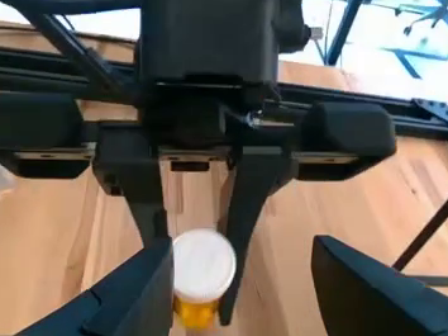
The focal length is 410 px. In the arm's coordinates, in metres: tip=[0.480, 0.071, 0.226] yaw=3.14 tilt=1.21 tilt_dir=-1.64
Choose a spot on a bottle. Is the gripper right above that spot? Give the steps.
Bottle: pixel (203, 269)
Where the gripper would land: below the picture
Gap right in the picture ≈ -0.007 m
Gap up in the picture ≈ 0.023 m
Picture right, in the arm's axes = (cos(yaw), sin(yaw)) = (cos(3.14), sin(3.14)) = (-1.000, 0.002)
Picture up, in the arm's axes = (-sin(yaw), cos(yaw)) = (-0.002, -1.000)
Move = gap right × picture right + gap up × picture up = -0.007 × (-1.000, 0.002) + 0.023 × (-0.002, -1.000) = (0.007, -0.023) m
Goal = tip + move = (0.480, 0.071) + (0.007, -0.023) = (0.487, 0.048) m
Length of the move = √(0.007² + (-0.023)²) = 0.024 m
Lined up (within 0.02 m)? 0.024 ≥ 0.02, so no
